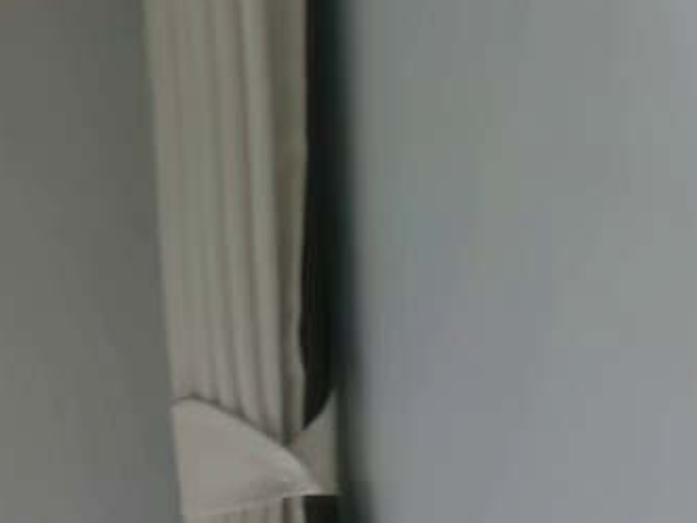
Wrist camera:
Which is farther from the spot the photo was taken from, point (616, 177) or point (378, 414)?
point (378, 414)
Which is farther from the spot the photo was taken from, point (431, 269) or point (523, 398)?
point (431, 269)
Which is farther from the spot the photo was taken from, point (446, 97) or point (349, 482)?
point (349, 482)
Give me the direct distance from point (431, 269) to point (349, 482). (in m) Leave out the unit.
0.302
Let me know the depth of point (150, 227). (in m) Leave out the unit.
1.412
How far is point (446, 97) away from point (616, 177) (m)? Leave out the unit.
0.248
